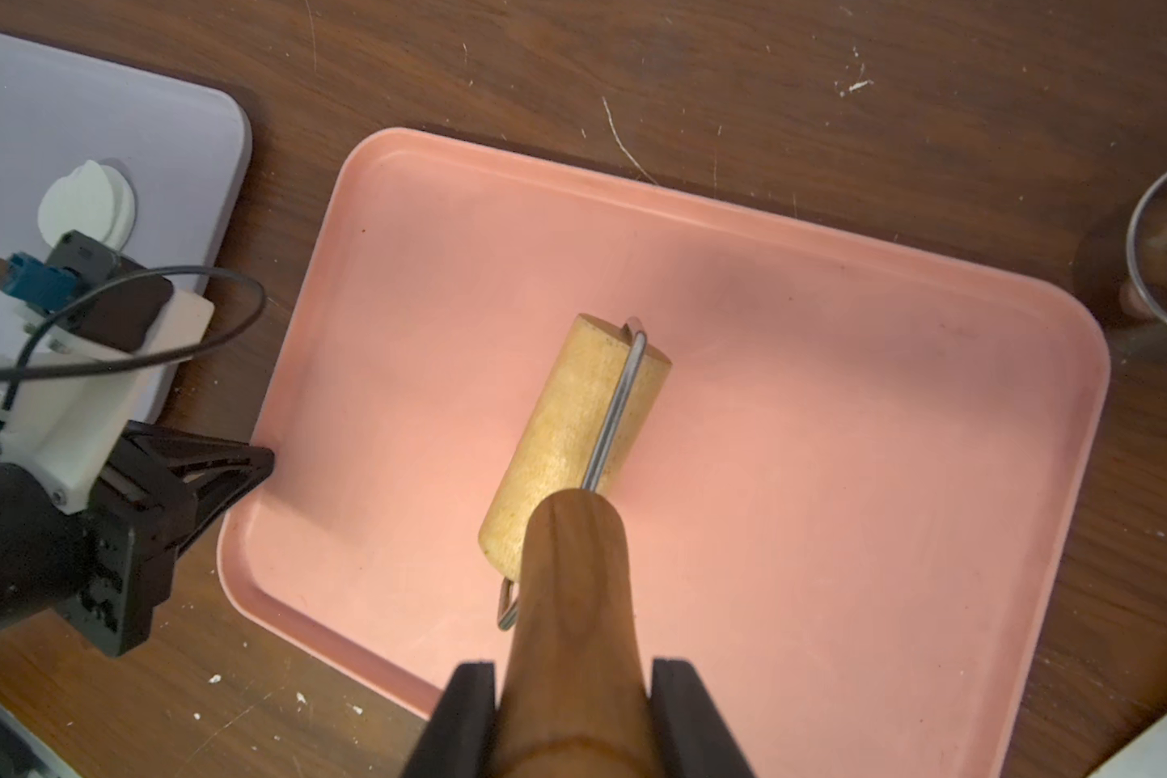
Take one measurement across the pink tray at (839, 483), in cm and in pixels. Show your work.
Actual size ≈ 40.1 cm
Edge pixels: (269, 386), (1047, 606)
Size in the image = √((1047 - 269)² + (606 - 386)²) = 809 px
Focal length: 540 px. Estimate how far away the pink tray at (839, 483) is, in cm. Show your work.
Depth = focal length · actual size / size in the image = 540 · 40.1 / 809 = 26.8 cm
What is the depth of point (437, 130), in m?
0.33
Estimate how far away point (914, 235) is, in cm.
26.3
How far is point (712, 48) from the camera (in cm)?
29.7
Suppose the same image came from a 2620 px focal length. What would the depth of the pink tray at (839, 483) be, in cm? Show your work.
Depth = focal length · actual size / size in the image = 2620 · 40.1 / 809 = 129.9 cm
